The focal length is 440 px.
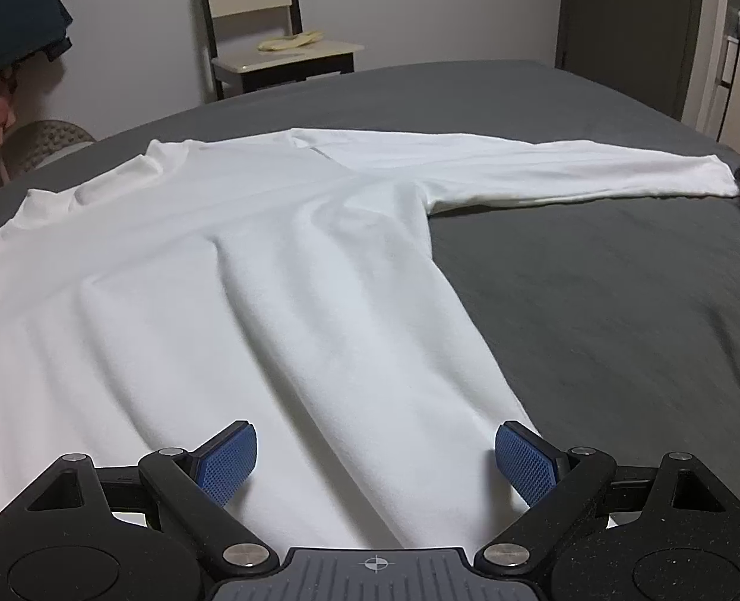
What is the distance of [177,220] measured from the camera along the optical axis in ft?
0.89

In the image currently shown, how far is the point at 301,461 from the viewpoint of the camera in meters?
0.14

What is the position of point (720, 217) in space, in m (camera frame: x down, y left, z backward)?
(-0.074, -0.290, -0.280)

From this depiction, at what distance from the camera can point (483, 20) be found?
6.042ft

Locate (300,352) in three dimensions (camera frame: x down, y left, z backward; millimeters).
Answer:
(21, 28, -176)

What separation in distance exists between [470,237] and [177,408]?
176 mm

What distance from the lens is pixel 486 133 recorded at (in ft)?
1.26

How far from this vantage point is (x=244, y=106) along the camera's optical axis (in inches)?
19.21

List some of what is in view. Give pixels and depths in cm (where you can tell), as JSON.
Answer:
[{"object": "round woven stool", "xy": [43, 144]}, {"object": "grey-sheeted bed", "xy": [614, 295], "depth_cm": 20.3}, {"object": "dark grey bedsheet", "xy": [614, 324], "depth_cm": 18.8}]

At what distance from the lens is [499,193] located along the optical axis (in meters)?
0.28

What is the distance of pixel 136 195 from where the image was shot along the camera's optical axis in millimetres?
310

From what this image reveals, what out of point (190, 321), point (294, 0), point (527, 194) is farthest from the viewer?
point (294, 0)

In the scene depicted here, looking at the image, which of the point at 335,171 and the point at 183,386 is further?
the point at 335,171

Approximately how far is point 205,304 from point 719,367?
251 mm

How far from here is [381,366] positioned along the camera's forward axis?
0.561ft

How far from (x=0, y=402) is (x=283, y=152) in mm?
280

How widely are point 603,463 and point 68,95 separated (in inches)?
76.68

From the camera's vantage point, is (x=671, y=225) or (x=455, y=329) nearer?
(x=455, y=329)
